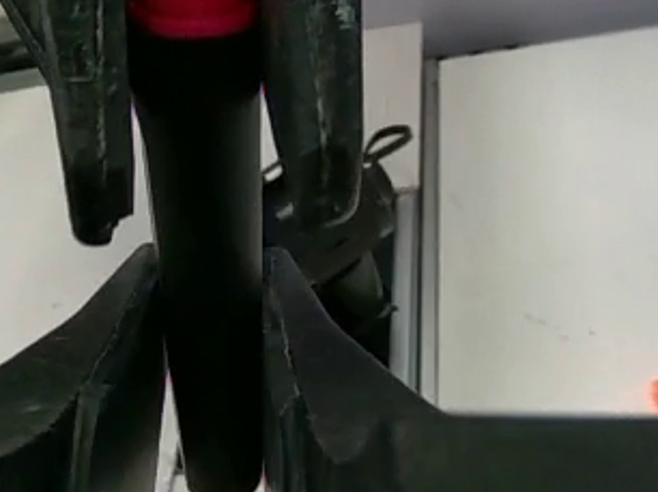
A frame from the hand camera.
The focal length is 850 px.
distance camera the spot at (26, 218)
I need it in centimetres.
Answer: 71.6
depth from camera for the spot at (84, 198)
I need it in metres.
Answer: 0.082
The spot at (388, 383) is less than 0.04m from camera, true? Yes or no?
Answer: No.
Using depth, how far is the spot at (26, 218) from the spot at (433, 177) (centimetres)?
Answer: 35.1
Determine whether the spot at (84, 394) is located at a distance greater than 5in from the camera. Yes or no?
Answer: No.
